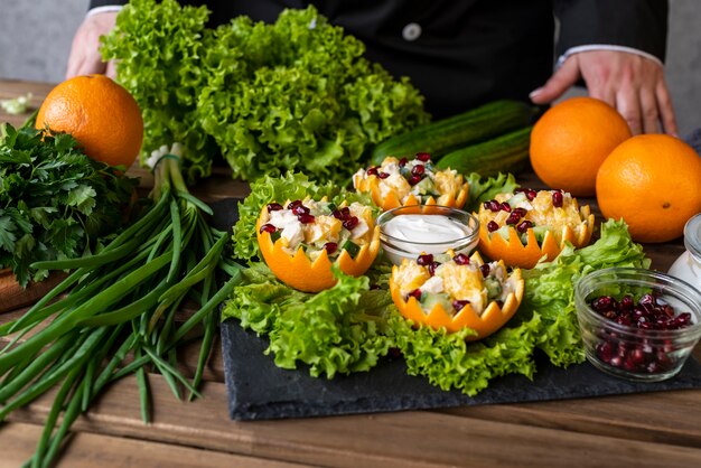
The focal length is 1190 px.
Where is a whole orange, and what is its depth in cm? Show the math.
Pixel: (95, 118)
Endpoints: (50, 92), (140, 143)
Size in pixels = √((140 − 50)² + (143 − 92)²) = 103 px
True size ≈ 8.0 cm
Depth = focal length × true size / size in pixels = 1190 × 8.0 / 103 = 92.4 cm
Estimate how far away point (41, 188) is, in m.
0.836
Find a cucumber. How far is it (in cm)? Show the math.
Pixel: (457, 131)
Endpoints: (371, 156), (536, 108)
Size in pixels = √((536 − 371)² + (156 − 108)²) = 172 px
True size ≈ 15.8 cm
Depth = focal length × true size / size in pixels = 1190 × 15.8 / 172 = 109.3 cm
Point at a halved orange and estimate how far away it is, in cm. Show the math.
Pixel: (465, 314)
Endpoints: (396, 307), (516, 309)
Size in pixels = √((516 − 396)² + (309 − 307)²) = 120 px
True size ≈ 7.6 cm
Depth = focal length × true size / size in pixels = 1190 × 7.6 / 120 = 75.4 cm
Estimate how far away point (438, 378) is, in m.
0.750
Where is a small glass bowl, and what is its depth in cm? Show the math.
Pixel: (422, 246)
Endpoints: (380, 237), (478, 228)
Size in pixels = √((478 − 380)² + (237 − 228)²) = 98 px
True size ≈ 6.9 cm
Depth = focal length × true size / size in pixels = 1190 × 6.9 / 98 = 83.8 cm
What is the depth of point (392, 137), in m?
1.068
